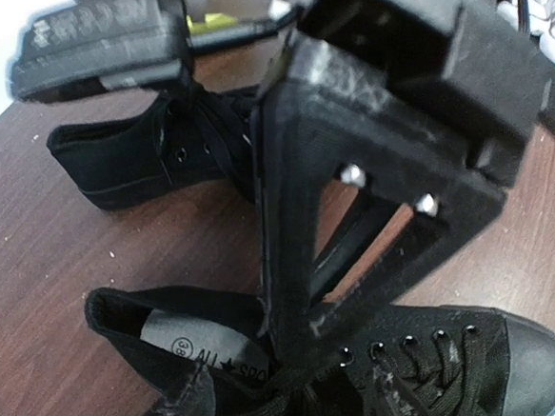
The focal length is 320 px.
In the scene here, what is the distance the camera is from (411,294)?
180 millimetres

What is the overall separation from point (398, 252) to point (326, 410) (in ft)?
0.224

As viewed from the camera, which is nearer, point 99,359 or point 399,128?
point 399,128

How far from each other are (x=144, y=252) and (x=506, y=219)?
10.53 inches

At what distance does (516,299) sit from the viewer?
165 mm

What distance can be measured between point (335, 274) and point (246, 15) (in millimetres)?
87

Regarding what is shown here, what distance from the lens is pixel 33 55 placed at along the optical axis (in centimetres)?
5.8

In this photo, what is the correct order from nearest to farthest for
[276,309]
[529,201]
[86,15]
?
[86,15] → [276,309] → [529,201]

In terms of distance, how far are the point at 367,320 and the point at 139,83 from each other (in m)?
0.091

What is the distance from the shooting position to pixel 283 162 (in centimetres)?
6.4

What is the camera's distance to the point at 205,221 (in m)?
0.225

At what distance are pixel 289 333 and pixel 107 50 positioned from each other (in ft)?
0.298

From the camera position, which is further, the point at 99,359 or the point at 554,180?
the point at 554,180

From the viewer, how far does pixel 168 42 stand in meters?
0.065

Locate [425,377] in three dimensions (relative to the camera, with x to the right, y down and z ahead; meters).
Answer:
(0.064, 0.074, 0.117)

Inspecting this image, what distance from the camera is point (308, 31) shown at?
71 millimetres

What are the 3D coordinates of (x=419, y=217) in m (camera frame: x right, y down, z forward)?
(0.041, 0.003, 0.086)

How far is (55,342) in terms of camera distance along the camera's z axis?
0.622 feet

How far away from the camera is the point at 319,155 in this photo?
63 mm

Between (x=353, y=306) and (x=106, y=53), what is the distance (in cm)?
9.5

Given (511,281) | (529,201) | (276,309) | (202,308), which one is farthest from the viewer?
(529,201)

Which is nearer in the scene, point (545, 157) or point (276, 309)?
point (276, 309)

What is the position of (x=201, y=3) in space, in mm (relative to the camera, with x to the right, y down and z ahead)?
(-20, -53, 71)
